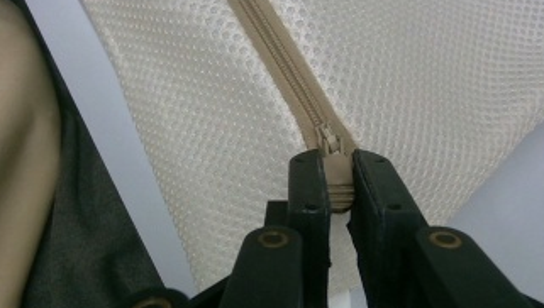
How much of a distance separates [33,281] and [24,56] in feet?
0.48

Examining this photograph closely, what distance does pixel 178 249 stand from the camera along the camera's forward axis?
0.558ft

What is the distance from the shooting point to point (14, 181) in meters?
0.23

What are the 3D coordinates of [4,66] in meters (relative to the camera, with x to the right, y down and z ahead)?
(-0.169, -0.055, 0.249)

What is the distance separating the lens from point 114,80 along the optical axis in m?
0.19

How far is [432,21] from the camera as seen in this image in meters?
0.16

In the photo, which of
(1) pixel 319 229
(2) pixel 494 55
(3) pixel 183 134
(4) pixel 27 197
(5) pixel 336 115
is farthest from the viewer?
(4) pixel 27 197

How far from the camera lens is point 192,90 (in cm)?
13.9

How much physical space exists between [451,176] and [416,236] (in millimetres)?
84

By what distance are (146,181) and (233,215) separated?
2.53 inches

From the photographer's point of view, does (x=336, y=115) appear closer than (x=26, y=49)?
Yes

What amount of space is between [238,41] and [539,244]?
164 mm

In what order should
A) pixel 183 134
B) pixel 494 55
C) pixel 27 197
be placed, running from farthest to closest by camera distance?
pixel 27 197 > pixel 494 55 > pixel 183 134

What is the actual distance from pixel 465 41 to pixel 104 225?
225 millimetres

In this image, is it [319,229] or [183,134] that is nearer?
[319,229]

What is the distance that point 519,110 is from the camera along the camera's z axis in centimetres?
15.7

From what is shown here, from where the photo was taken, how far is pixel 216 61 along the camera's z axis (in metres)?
0.13

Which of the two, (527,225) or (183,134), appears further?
(527,225)

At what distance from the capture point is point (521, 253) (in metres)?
0.16

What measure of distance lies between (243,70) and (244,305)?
8.6 centimetres

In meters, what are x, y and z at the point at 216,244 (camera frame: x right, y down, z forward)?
(-0.020, 0.033, 0.137)

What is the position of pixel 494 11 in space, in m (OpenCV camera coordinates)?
(0.108, -0.070, 0.169)

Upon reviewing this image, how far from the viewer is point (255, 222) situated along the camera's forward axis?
4.86 inches
